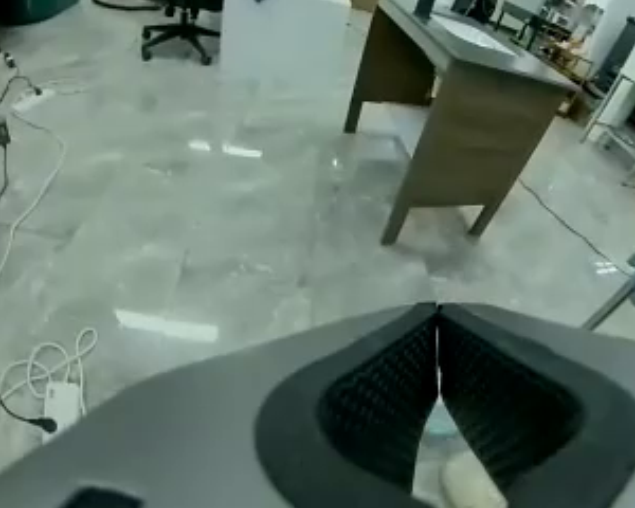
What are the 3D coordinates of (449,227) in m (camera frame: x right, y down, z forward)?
(0.523, -0.090, 1.232)

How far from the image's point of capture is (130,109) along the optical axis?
1410 millimetres

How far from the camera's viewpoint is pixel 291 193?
1.248 metres

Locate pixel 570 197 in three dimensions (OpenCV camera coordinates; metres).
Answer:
(1.431, -0.245, 1.463)

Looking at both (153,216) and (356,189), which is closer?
(153,216)

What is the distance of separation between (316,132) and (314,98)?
0.347m

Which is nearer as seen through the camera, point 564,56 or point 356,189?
point 356,189

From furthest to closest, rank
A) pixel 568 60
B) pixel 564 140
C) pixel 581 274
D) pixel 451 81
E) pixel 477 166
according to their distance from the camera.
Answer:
pixel 568 60 > pixel 564 140 > pixel 581 274 > pixel 477 166 > pixel 451 81

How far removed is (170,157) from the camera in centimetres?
127.0

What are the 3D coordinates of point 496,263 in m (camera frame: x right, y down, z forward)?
(0.675, 0.069, 1.142)

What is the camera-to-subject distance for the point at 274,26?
4.984 ft

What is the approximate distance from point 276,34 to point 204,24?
2.867 feet

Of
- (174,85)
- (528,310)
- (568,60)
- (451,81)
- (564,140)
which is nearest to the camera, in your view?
(451,81)

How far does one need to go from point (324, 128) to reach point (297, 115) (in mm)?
166

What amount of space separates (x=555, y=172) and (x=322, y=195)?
1522mm

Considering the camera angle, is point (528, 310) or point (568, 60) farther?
point (568, 60)

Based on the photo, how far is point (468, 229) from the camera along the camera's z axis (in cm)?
123.9

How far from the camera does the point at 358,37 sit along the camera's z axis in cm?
258.6

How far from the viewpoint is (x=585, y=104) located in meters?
2.170

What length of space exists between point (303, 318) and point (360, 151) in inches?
33.62

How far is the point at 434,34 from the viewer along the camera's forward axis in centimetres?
66.2

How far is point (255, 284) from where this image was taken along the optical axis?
1.013m

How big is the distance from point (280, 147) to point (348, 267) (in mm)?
653
